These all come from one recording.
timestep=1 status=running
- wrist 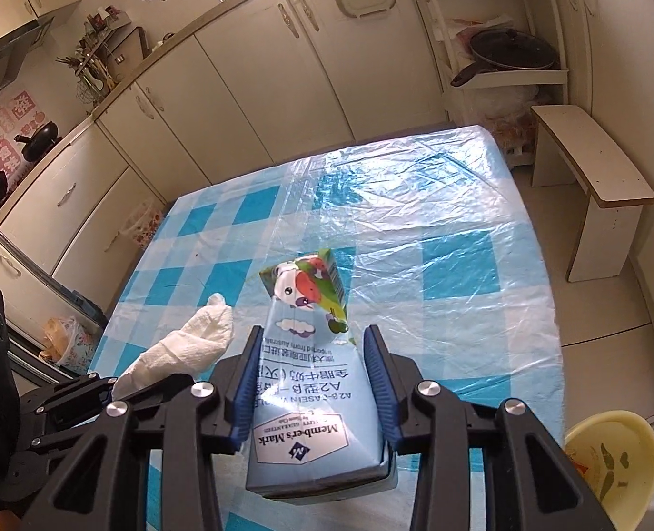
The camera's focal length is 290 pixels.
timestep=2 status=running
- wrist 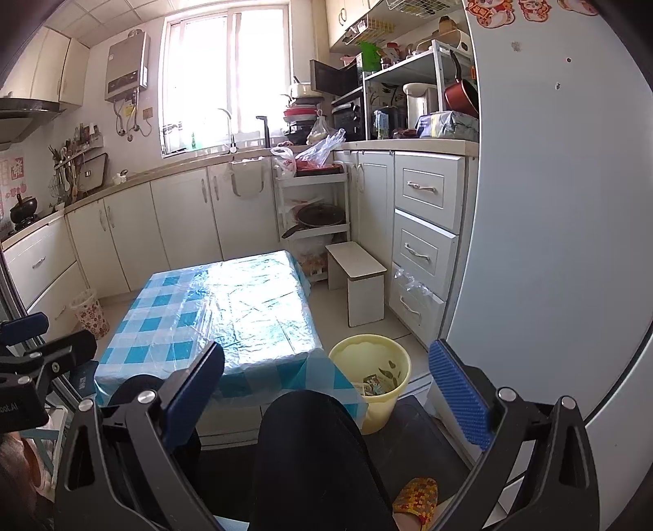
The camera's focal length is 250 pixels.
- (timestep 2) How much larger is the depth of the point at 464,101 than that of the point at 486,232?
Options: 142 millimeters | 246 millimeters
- 246 millimeters
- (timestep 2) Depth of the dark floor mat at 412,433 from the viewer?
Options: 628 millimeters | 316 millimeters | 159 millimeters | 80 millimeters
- 628 millimeters
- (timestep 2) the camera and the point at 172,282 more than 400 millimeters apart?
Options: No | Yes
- Yes
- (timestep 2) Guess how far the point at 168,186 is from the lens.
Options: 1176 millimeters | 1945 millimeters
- 1176 millimeters
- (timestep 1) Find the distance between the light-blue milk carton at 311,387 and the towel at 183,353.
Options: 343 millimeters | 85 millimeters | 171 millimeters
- 85 millimeters
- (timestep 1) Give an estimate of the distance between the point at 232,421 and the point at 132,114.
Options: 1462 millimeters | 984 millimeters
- 1462 millimeters
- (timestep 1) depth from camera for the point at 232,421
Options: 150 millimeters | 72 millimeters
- 72 millimeters
